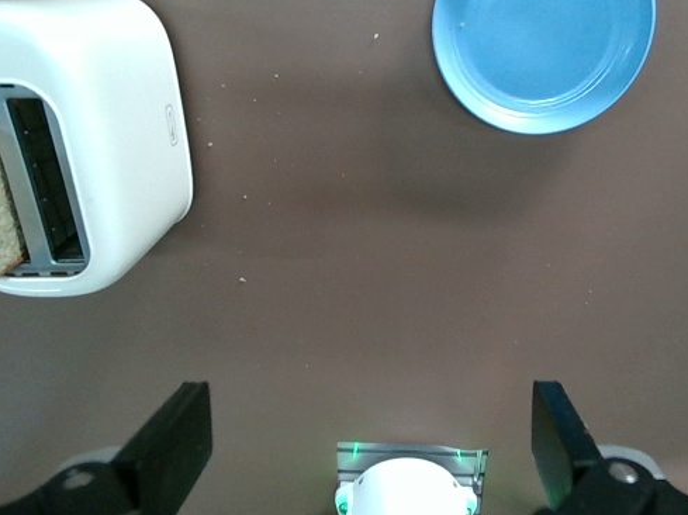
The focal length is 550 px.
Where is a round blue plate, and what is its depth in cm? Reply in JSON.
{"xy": [546, 10], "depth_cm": 49.7}
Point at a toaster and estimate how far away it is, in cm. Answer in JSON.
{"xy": [68, 66], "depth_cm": 36.4}
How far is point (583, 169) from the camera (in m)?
0.561
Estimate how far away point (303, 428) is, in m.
0.691
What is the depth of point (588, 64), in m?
0.511
